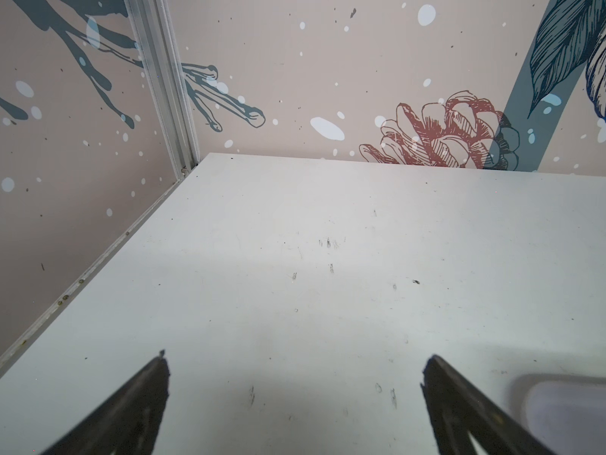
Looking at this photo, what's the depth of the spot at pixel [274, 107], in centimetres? 44.3 cm.
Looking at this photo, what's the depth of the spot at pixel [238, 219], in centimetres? 33.2 cm.
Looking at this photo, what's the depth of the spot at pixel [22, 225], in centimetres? 24.9 cm.
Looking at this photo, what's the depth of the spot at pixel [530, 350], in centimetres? 20.9 cm.
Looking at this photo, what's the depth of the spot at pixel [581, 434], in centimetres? 16.4 cm.
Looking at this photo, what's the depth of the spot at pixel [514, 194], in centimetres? 38.7 cm.
